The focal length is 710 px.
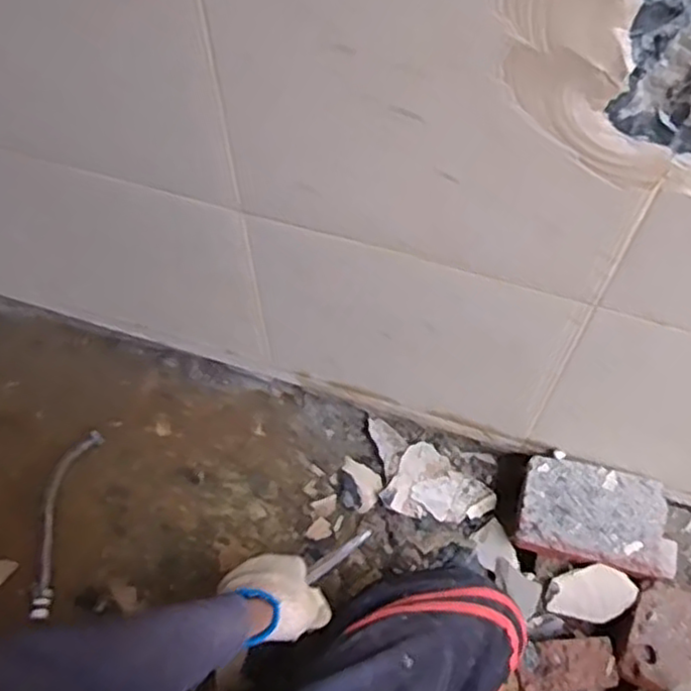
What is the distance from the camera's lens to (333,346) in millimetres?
824

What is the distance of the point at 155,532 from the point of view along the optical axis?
0.890 meters

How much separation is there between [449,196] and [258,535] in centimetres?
51.2

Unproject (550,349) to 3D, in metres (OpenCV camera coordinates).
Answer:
(0.196, 0.004, 0.686)

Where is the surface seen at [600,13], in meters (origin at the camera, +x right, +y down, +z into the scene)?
(0.145, -0.188, 0.408)

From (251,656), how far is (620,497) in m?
0.455

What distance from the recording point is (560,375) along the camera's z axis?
71.1cm

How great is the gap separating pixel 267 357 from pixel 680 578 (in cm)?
54.3

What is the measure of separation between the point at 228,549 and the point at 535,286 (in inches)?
19.54

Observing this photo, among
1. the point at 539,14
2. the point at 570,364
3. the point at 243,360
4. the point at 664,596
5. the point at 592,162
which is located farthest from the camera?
the point at 243,360

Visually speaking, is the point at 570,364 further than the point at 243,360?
No

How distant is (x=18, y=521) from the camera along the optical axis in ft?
2.877

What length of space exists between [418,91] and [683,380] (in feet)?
1.205

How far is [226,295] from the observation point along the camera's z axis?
82.7cm

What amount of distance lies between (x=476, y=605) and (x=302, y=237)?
0.391 meters

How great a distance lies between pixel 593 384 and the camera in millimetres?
701

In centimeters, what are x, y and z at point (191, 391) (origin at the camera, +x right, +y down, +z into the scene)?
(-21.2, 6.4, 98.2)

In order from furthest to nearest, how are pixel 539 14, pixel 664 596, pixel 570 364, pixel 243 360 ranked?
1. pixel 243 360
2. pixel 664 596
3. pixel 570 364
4. pixel 539 14

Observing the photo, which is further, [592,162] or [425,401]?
[425,401]

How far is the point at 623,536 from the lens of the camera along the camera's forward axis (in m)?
0.783

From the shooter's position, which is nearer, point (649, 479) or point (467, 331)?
point (467, 331)

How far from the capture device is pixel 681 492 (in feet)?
2.699

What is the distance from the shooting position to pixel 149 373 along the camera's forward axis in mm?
974
